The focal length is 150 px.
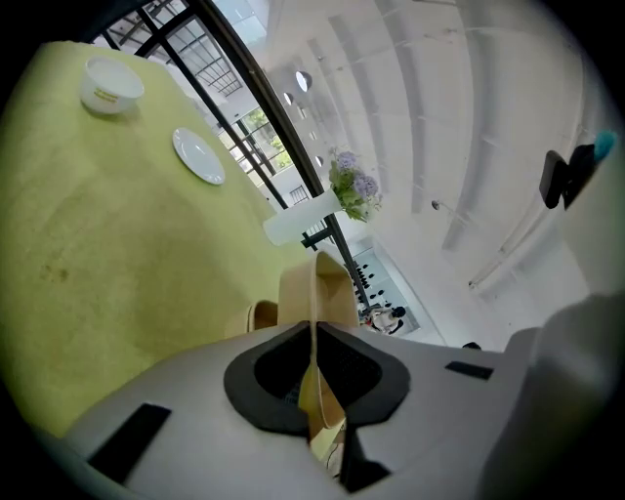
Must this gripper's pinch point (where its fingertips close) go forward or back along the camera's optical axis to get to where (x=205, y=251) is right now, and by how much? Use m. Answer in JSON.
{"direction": "forward", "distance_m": 0.069}

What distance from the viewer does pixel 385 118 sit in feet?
8.609

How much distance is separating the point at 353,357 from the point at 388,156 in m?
4.654

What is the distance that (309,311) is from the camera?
0.114 metres

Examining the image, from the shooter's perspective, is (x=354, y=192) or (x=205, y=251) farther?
(x=354, y=192)

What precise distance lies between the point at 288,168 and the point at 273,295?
547.3 cm

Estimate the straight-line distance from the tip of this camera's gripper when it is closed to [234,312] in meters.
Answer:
0.140

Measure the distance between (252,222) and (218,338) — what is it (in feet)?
0.965

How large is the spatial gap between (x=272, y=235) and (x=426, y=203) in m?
4.163

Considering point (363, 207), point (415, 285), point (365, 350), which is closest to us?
point (365, 350)

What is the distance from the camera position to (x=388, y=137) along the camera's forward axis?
2968mm

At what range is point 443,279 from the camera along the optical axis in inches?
107.35

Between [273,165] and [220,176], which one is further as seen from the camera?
[273,165]

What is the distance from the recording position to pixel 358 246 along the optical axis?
5290 mm

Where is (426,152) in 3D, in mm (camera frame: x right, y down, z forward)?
(2388, -2011, 2362)

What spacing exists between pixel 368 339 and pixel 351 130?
5282 mm

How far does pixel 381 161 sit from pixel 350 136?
1.333m

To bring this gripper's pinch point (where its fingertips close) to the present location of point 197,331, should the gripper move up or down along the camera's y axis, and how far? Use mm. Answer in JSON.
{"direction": "down", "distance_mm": 33}

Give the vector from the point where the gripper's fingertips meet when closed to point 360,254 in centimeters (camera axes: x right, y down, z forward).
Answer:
(177.9, 22.1, 535.2)

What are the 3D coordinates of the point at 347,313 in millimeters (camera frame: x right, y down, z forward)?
(44, 88, 182)

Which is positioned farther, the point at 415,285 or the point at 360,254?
the point at 360,254

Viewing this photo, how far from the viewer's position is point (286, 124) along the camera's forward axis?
0.496m

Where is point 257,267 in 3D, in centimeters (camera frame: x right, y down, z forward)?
(-11.8, 4.2, 29.5)

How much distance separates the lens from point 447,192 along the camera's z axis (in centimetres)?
236.3

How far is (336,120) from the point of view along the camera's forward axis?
3783mm

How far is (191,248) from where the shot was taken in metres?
0.157

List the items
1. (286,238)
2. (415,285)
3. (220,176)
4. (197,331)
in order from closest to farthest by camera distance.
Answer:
(197,331) < (220,176) < (286,238) < (415,285)
